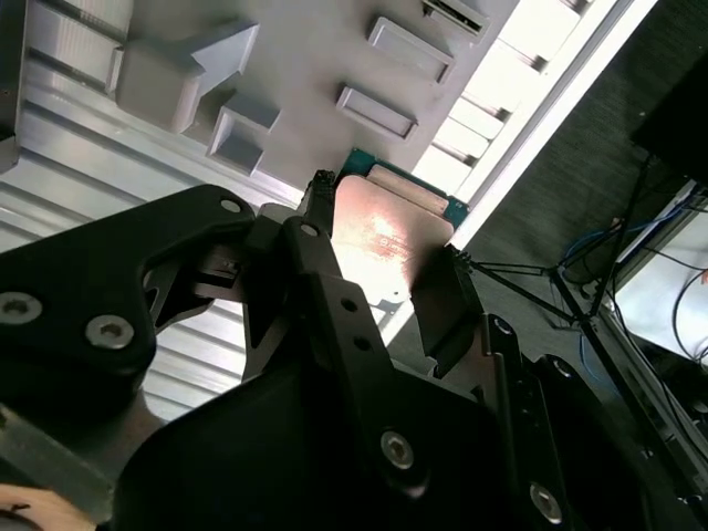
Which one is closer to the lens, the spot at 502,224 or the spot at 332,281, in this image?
spot at 332,281
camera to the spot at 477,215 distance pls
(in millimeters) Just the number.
362
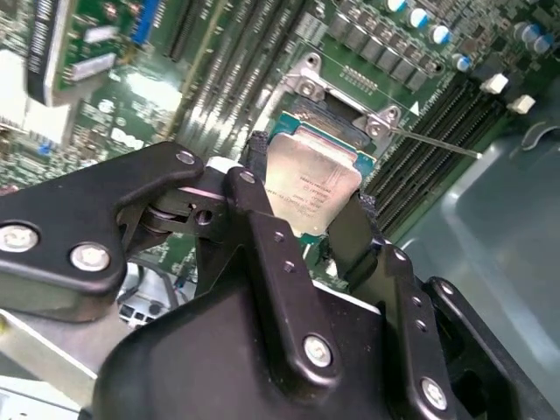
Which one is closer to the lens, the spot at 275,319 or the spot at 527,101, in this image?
spot at 275,319
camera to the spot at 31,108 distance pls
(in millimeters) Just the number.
200
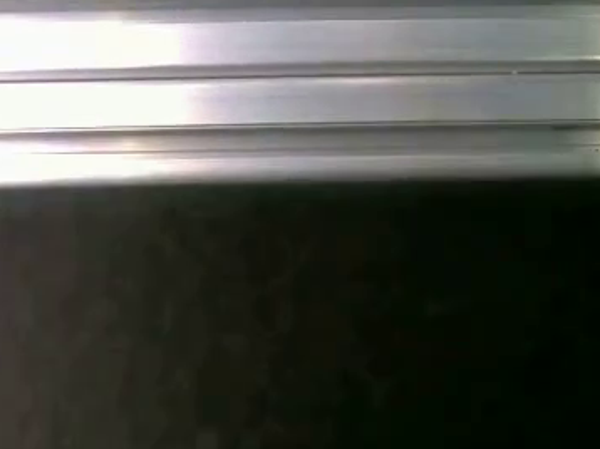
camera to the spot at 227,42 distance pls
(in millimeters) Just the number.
203
